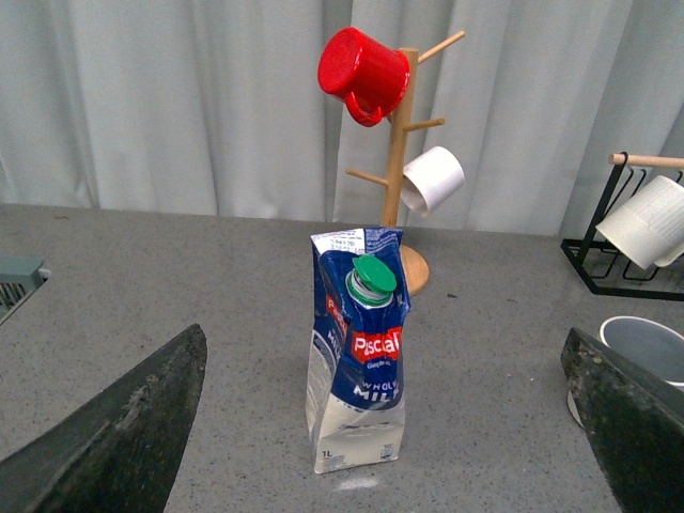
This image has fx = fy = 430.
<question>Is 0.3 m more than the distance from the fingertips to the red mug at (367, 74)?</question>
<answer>no</answer>
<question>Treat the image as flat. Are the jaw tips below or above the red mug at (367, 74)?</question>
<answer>below</answer>
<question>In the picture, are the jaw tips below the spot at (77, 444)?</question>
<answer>no</answer>
